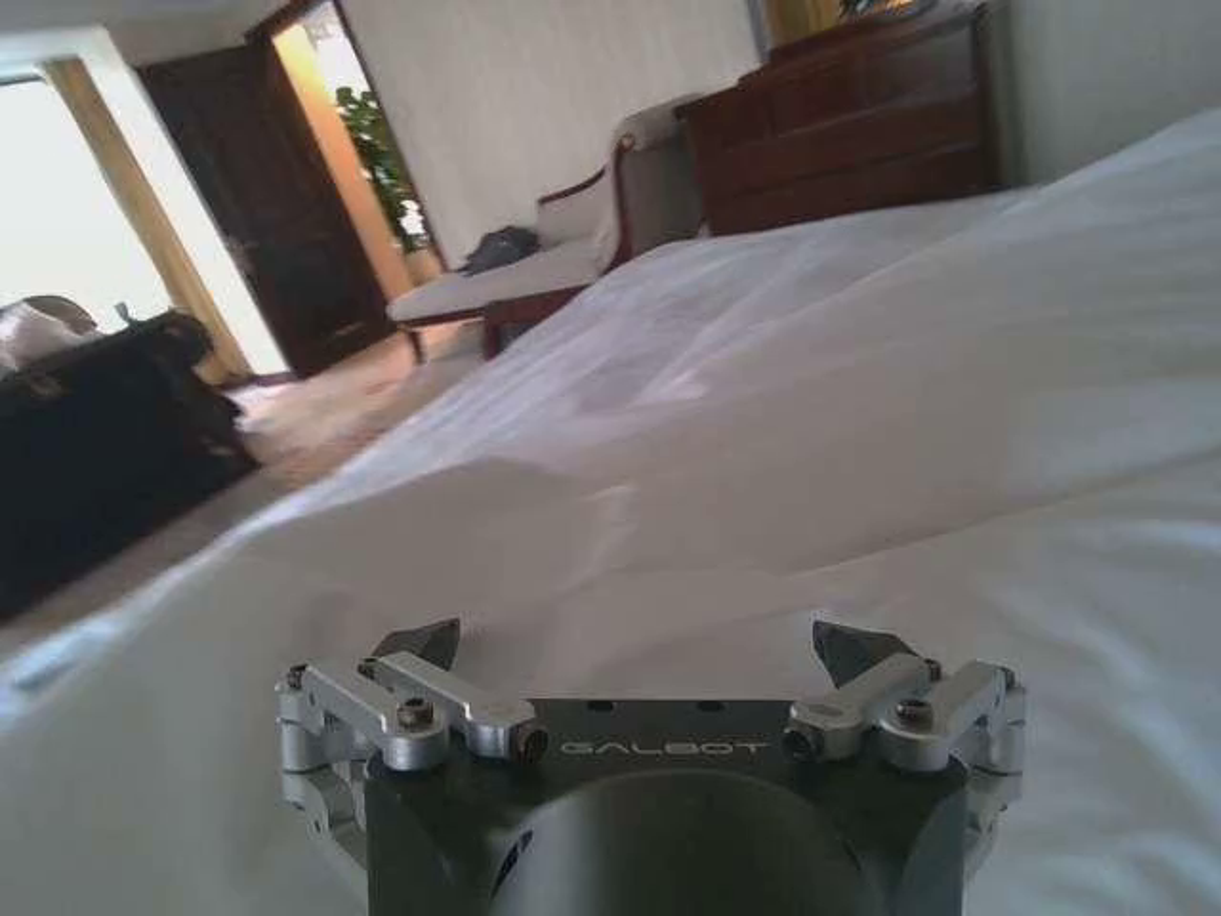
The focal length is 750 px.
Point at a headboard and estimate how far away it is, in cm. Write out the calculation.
Pixel: (863, 115)
Edges: (692, 139), (991, 91)
Apparent size = √((991 - 692)² + (139 - 91)²) = 303 px
True size ≈ 108.3 cm
Depth = focal length · true size / apparent size = 750 · 108.3 / 303 = 268.1 cm
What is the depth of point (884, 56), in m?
2.50
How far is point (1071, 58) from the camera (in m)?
2.59
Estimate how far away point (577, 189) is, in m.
3.87
